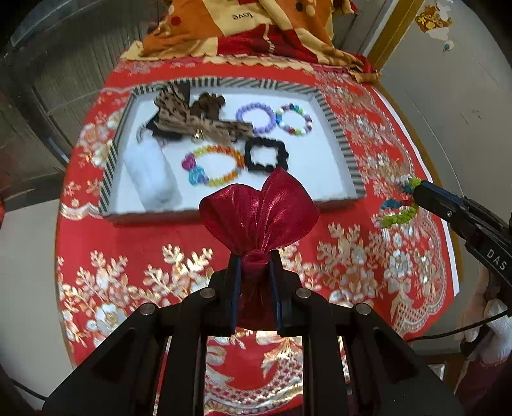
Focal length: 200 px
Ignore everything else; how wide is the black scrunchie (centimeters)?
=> Roughly 6.0 centimeters.
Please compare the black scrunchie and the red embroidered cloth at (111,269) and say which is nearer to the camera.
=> The closer one is the red embroidered cloth.
